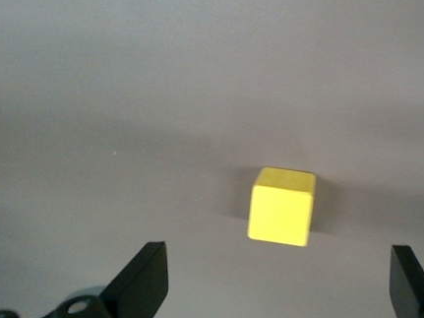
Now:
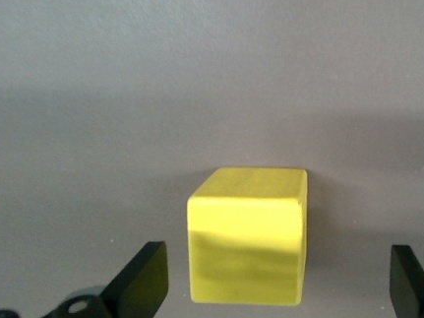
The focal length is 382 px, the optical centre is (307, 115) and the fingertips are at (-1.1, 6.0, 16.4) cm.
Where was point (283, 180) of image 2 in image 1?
[303, 179]
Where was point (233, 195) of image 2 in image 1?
[277, 187]
